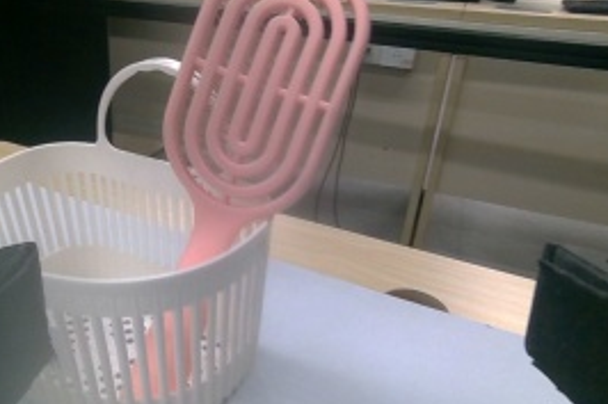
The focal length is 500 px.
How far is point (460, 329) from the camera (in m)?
0.30
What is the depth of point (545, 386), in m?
0.27
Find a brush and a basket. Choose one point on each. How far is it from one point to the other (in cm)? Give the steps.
Brush: pixel (270, 101), depth ≈ 21.0 cm
Basket: pixel (97, 329), depth ≈ 19.5 cm
Gap in the image plane ≈ 11.7 cm
Depth gap = 21.0 − 19.5 = 1.5 cm
Distance = √(gap in the image plane² + depth gap²) = √(11.7² + 1.5²) = 11.8 cm
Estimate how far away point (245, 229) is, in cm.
23.2
